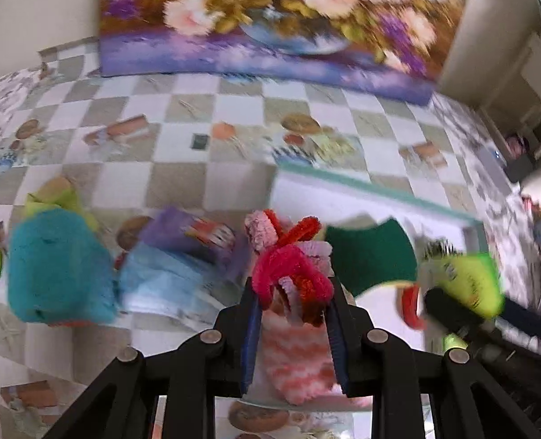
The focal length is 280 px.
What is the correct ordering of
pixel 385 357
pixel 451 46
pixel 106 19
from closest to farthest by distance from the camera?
pixel 385 357
pixel 106 19
pixel 451 46

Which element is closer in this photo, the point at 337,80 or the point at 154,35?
the point at 154,35

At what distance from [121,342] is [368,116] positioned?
431 millimetres

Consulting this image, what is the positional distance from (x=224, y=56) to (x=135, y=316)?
1.196ft

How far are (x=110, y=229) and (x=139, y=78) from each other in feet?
0.840

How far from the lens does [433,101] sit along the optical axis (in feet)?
1.510

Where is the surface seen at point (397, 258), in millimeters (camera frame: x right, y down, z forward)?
(124, 39, 248)

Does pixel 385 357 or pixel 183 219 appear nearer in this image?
pixel 385 357

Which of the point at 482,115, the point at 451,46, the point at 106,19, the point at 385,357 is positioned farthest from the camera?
the point at 482,115

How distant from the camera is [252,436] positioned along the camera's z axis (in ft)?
0.606

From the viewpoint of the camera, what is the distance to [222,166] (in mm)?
302

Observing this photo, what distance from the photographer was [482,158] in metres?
0.399

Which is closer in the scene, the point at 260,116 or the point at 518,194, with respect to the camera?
the point at 260,116

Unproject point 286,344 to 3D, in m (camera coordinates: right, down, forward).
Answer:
(0.011, 0.096, 0.194)

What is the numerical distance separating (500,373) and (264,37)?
43.7 centimetres

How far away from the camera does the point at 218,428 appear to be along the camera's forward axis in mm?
184

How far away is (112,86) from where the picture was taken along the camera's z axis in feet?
1.119

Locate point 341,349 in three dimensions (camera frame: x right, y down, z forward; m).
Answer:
(0.021, 0.040, 0.076)

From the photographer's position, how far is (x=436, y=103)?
0.459 meters

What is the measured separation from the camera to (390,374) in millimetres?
57

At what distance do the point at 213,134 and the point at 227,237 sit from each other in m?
0.151

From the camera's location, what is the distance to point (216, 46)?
13.54 inches

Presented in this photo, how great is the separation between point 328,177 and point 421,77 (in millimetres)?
310
